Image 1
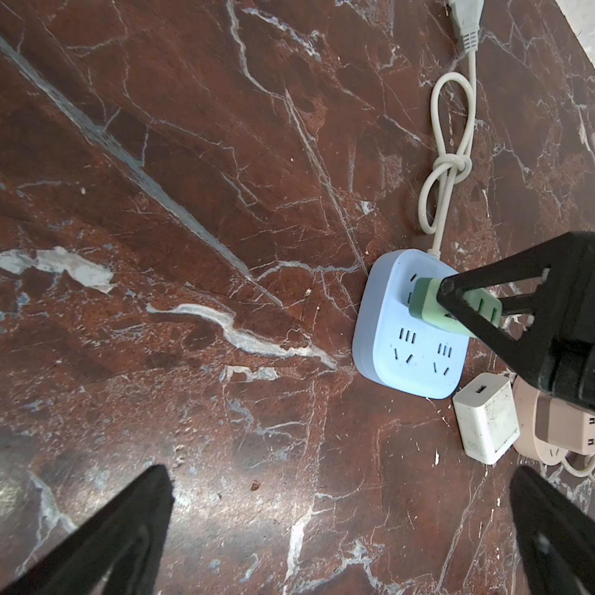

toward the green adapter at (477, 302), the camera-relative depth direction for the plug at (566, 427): closer
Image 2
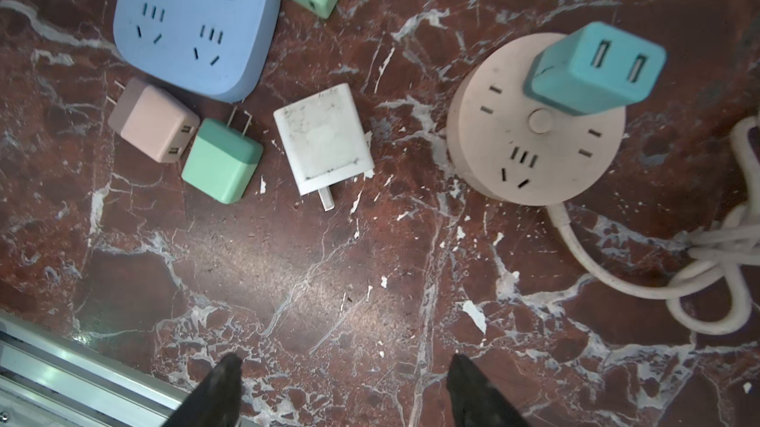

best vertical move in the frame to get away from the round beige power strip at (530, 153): down
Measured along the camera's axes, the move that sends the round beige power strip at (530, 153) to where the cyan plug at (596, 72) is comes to 0.0 in right, 1.2 in up and 1.9 in back.
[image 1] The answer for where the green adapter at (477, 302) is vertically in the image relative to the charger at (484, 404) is up.
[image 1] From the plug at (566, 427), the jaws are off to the left as seen in the photo.
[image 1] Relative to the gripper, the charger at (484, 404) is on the right.
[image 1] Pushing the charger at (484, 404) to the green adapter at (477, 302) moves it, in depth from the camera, closer
